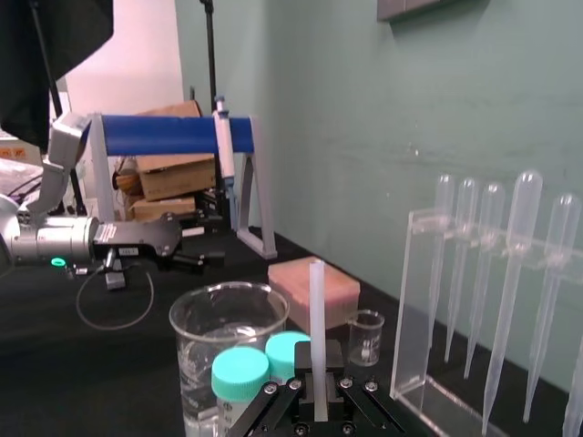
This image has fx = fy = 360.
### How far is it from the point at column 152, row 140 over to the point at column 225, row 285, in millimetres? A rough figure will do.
385

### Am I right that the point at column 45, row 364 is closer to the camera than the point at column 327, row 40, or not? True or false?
True

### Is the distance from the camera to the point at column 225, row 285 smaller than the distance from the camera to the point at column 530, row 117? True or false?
True

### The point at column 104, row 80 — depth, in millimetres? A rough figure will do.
2308

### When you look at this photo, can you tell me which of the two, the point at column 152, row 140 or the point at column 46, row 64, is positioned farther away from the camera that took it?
point at column 46, row 64

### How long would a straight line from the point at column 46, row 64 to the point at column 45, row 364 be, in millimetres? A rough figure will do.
1008

